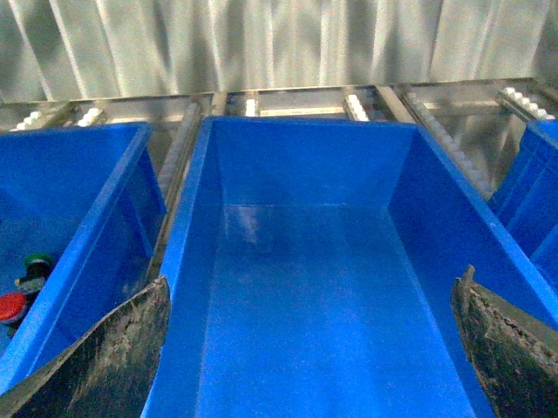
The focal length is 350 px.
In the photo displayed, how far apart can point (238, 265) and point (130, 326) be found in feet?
1.557

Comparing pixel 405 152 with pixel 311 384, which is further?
pixel 405 152

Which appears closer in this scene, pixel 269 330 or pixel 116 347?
pixel 116 347

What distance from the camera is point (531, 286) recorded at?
1.040ft

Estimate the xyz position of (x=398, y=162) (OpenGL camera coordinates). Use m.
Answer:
(0.213, 0.091, -0.621)

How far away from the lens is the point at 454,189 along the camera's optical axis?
453 millimetres

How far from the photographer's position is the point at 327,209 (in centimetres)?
66.8

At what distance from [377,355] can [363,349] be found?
0.018 metres

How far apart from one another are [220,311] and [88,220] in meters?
0.211

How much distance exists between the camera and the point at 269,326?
1.521ft

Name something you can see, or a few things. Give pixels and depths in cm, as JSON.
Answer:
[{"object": "empty box", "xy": [187, 226], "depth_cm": 38.1}]

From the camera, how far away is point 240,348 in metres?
0.438

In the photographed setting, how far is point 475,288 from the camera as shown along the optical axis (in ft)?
0.293

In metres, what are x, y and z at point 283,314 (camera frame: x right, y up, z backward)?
(0.006, -0.140, -0.479)

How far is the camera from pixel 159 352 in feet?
0.310

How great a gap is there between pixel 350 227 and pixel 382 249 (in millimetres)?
72

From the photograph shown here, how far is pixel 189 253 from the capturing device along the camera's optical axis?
0.380 meters

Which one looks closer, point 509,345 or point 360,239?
point 509,345
